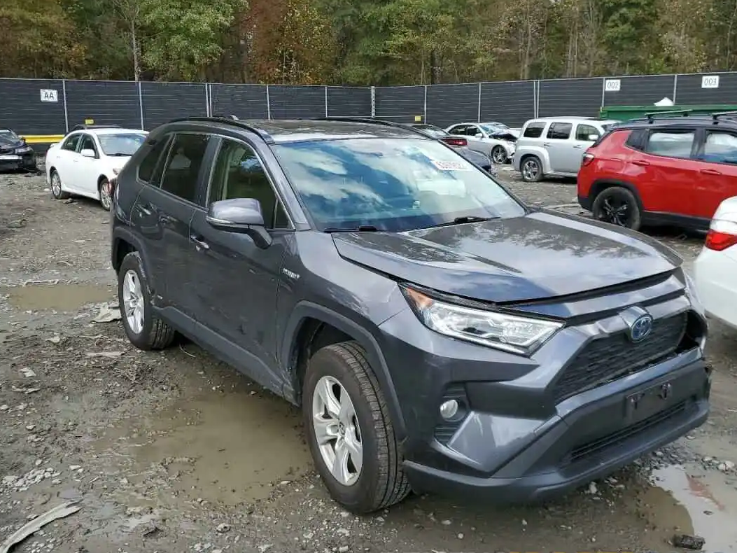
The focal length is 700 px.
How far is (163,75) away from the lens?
3551 centimetres

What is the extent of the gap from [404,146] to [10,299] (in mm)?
4937

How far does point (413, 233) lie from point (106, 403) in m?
2.48

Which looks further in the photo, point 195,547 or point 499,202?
point 499,202

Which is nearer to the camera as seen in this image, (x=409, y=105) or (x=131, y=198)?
(x=131, y=198)

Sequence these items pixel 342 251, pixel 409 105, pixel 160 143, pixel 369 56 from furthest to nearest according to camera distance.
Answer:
1. pixel 369 56
2. pixel 409 105
3. pixel 160 143
4. pixel 342 251

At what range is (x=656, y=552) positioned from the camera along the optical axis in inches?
118

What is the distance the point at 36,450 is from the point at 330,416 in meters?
1.86

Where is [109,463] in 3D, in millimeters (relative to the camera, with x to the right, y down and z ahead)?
(-1415, 1020, 3875)

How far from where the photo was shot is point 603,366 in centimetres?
286

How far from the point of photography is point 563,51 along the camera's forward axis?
38.9m

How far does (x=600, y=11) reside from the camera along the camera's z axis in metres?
36.8

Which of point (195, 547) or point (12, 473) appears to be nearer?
point (195, 547)

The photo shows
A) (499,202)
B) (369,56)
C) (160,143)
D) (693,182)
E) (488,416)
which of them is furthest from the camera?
(369,56)

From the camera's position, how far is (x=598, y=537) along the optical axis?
10.2ft

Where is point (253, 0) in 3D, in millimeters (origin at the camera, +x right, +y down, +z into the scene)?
(-6204, -14957, 37780)

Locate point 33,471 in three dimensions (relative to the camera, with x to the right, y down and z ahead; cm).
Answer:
(-178, 104, 379)

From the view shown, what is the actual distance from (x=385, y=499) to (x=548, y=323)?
1064mm

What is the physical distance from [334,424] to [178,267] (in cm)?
186

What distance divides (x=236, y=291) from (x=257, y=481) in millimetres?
1033

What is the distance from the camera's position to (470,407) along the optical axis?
273 centimetres

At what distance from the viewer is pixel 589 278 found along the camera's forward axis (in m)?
2.94

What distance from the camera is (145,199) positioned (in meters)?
5.11
